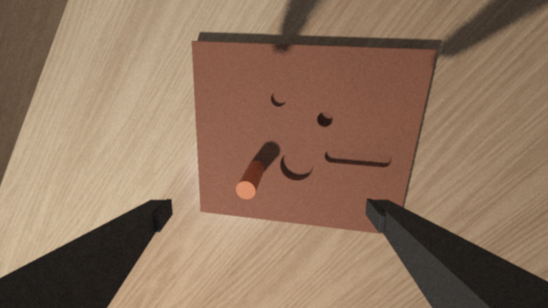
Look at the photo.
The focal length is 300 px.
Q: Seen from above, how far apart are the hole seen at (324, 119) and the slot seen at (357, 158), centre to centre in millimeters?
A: 39 millimeters
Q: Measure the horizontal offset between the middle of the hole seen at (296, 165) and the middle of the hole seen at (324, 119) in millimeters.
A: 43 millimeters
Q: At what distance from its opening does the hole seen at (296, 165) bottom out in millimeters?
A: 7 millimeters
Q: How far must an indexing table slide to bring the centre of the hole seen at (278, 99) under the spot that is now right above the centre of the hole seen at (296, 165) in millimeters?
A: 54 millimeters
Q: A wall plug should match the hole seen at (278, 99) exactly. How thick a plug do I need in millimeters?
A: 12 millimeters
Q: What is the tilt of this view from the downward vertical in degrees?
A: 22°
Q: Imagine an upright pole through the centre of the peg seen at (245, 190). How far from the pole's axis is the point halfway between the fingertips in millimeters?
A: 40 millimeters
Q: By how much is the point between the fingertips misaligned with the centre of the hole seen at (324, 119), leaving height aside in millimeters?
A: 29 millimeters
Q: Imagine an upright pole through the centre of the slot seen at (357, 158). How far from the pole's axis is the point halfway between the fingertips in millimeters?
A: 54 millimeters
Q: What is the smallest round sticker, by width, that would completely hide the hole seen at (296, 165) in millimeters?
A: 26 millimeters
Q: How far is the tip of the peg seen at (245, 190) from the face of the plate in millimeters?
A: 38 millimeters
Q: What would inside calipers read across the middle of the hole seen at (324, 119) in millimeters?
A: 12 millimeters
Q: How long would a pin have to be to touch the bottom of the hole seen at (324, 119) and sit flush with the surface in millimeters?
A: 10 millimeters
